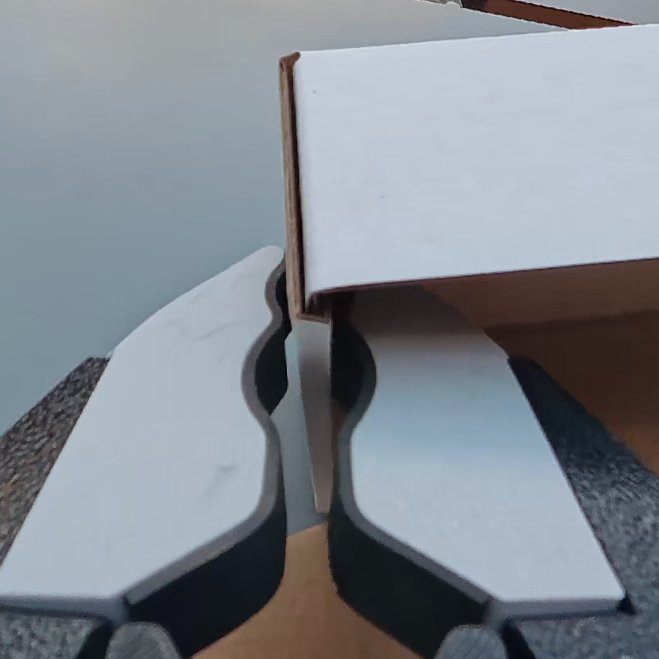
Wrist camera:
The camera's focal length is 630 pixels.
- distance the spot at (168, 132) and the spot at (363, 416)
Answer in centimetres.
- I get 19.2 cm.
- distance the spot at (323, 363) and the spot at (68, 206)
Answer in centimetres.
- I get 10.3 cm.
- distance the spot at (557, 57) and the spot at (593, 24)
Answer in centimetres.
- I get 30.4 cm.
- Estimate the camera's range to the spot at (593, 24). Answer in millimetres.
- 358 mm from the camera.
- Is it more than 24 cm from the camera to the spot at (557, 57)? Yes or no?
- No
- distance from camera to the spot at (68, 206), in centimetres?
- About 21.3 cm.
